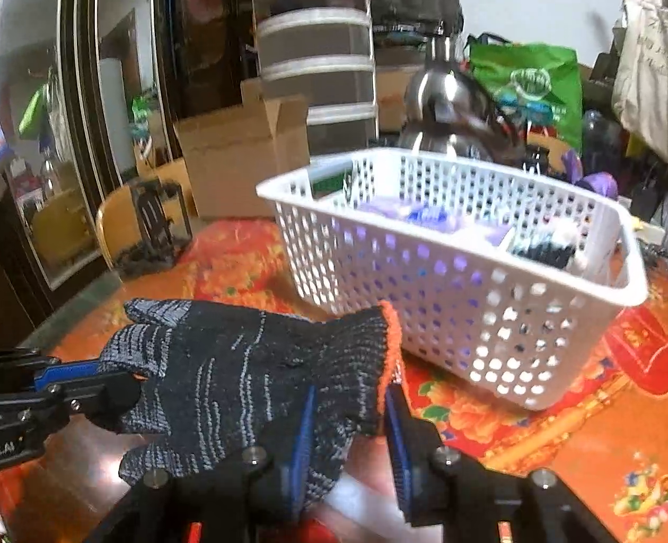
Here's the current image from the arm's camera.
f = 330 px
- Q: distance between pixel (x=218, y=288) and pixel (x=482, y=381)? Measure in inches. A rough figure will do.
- 12 inches
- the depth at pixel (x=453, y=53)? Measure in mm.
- 354 millimeters
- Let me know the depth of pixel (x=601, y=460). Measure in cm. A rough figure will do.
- 14 centimeters
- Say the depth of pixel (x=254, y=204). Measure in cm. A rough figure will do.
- 55 centimeters
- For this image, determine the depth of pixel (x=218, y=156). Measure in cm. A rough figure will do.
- 51 centimeters
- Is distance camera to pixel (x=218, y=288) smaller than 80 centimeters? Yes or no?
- yes
